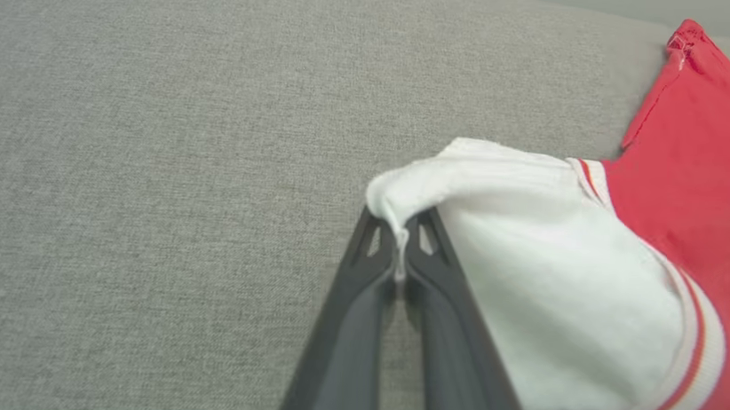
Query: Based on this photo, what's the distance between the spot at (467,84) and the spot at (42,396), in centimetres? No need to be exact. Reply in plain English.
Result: I get 25 cm.
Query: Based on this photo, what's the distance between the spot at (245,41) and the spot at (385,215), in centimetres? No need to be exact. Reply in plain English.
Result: I get 22 cm.
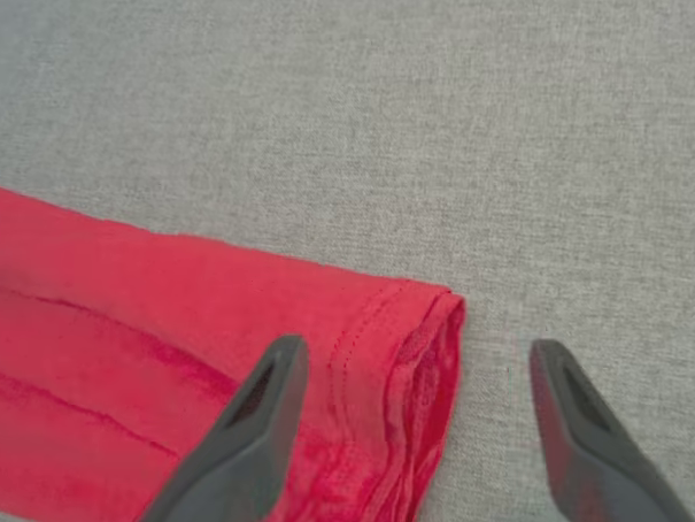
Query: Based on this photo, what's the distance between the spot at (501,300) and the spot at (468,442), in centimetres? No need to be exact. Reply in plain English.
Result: I get 5 cm.
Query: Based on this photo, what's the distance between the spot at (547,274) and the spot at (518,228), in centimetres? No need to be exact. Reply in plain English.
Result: I get 2 cm.
